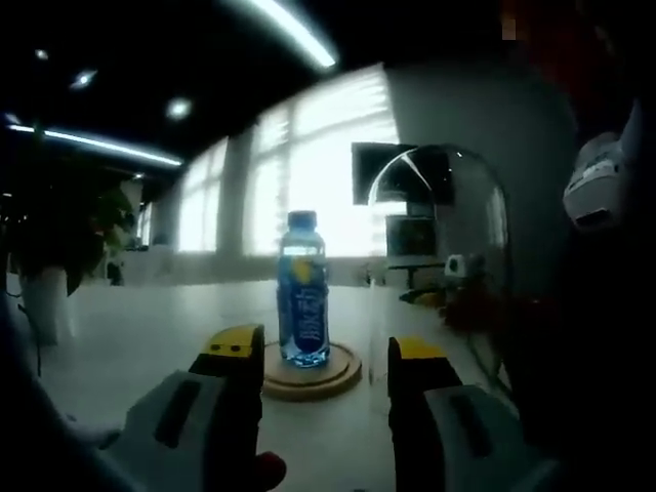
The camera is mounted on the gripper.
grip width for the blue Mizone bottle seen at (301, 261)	64 millimetres
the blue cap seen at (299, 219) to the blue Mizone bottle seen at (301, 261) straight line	58 millimetres
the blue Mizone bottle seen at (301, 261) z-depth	261 millimetres
